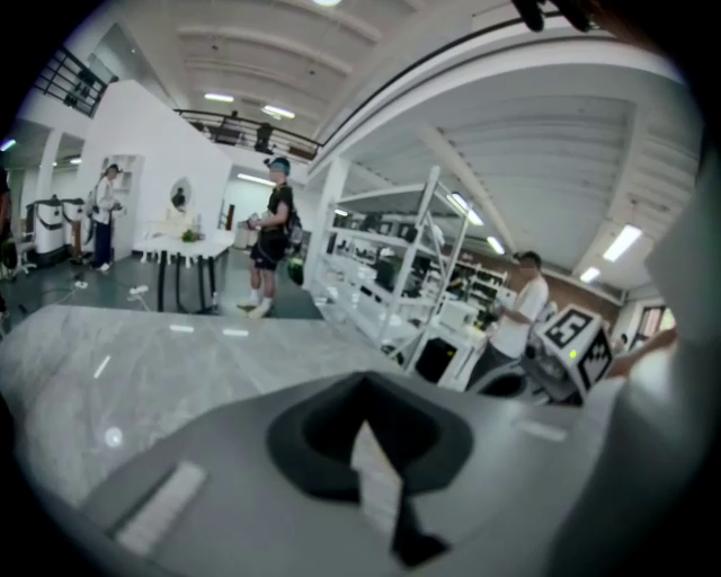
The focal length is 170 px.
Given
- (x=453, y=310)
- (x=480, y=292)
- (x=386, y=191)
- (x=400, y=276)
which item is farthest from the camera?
(x=480, y=292)

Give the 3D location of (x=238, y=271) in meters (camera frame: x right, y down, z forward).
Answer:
(-2.474, -0.369, 2.886)

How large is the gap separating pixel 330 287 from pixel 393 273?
4.004 feet

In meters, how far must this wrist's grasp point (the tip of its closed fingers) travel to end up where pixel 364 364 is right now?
0.362

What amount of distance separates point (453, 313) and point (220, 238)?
254.9cm

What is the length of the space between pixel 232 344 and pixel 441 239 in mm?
1489

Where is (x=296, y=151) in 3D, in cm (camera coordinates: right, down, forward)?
(-193.3, -401.5, 390.8)

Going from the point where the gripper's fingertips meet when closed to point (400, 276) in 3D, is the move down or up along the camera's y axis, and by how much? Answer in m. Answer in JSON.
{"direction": "up", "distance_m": 0.142}

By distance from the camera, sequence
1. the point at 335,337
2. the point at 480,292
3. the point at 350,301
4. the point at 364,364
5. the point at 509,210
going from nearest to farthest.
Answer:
the point at 364,364
the point at 335,337
the point at 350,301
the point at 509,210
the point at 480,292

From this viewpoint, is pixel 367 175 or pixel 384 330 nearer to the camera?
pixel 384 330

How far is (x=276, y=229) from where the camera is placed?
4.731ft

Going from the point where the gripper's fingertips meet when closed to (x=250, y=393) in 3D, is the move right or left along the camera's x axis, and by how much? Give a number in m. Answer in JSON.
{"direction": "left", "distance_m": 0.214}

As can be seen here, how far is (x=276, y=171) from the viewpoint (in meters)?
1.309

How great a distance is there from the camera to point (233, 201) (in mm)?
4177

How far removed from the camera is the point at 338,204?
2316 mm

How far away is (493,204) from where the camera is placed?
2.459 metres

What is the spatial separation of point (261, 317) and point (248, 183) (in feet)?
16.840

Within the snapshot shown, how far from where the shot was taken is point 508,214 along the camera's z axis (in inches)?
100.99

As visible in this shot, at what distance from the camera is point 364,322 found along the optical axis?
153.5cm

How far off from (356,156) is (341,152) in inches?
9.04

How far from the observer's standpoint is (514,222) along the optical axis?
8.954ft

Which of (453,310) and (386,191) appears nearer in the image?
(386,191)

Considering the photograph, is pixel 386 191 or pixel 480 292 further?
pixel 480 292

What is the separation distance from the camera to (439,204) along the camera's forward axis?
3.969ft

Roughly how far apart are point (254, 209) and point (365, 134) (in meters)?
4.752

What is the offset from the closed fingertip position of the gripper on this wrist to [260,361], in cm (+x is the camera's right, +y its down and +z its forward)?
(-24.0, 10.9, 22.1)

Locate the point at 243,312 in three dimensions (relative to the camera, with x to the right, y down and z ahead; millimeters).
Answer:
(-1346, 260, 1663)
